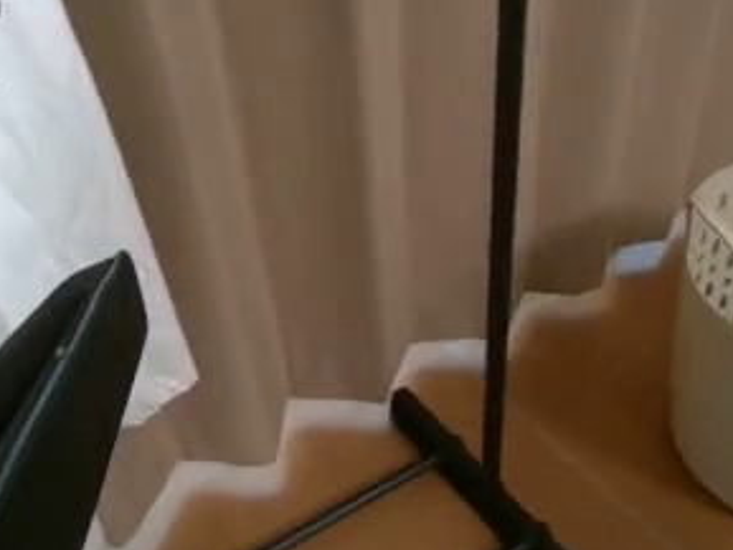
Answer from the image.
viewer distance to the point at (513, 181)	71.2cm
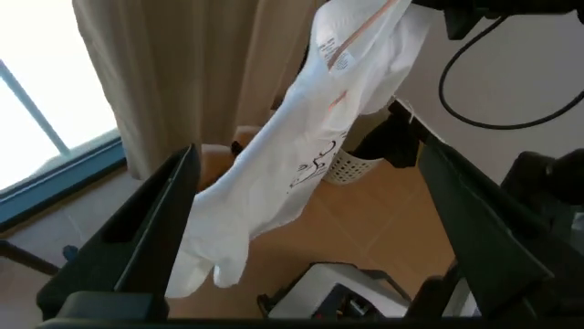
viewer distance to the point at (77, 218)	111.3cm
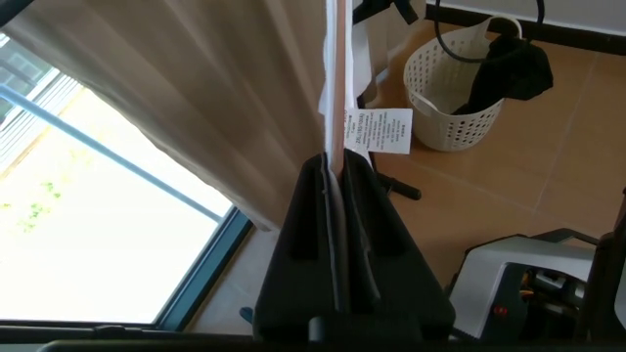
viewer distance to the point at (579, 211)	111.0cm
